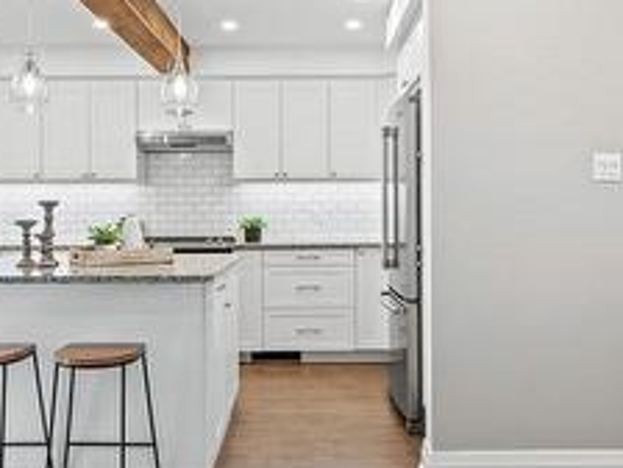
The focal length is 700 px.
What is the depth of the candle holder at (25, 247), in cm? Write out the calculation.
Opposite edges: (26, 218), (26, 271)
Real size ≈ 27.8 cm
Size in the image = 271 - 218 = 53 px
Distance = focal length * real size / size in the image = 700 * 27.8 / 53 = 367.2 cm
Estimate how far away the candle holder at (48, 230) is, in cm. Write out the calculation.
Opposite edges: (48, 198), (47, 269)
Real size ≈ 37.9 cm
Size in the image = sqrt((48 - 47)^2 + (269 - 198)^2) = 71 px
Distance = focal length * real size / size in the image = 700 * 37.9 / 71 = 373.7 cm
